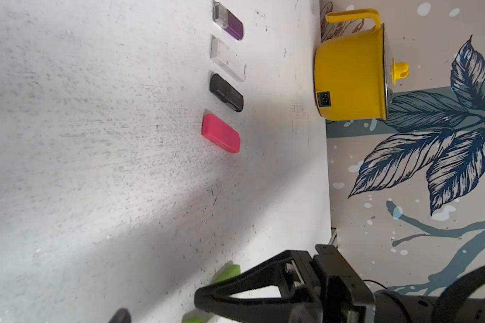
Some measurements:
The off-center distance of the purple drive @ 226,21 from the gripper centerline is 0.017 m to the right.
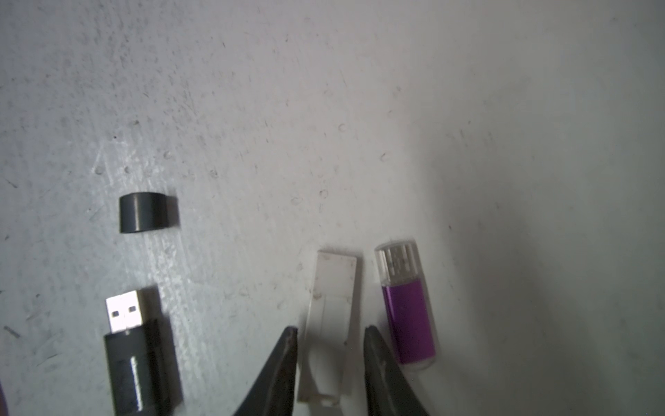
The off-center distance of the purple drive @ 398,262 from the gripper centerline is 0.029 m to the right.
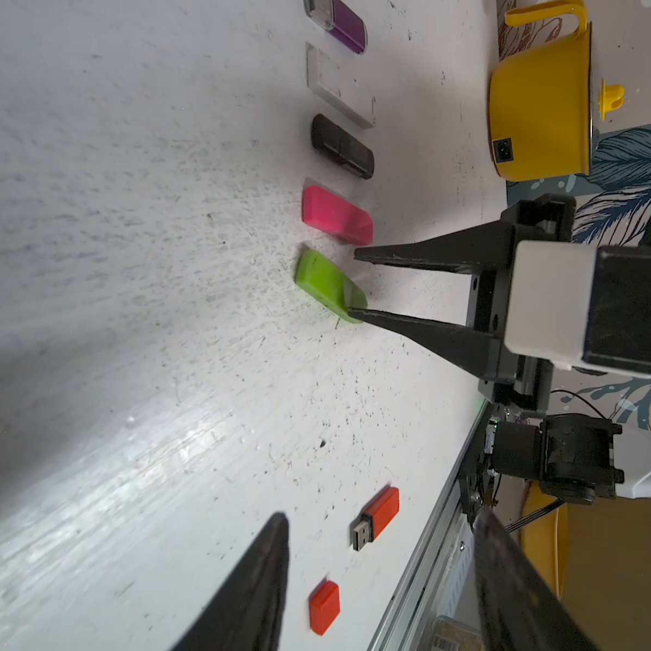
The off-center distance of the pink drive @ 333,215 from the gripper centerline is 0.025 m to the left.
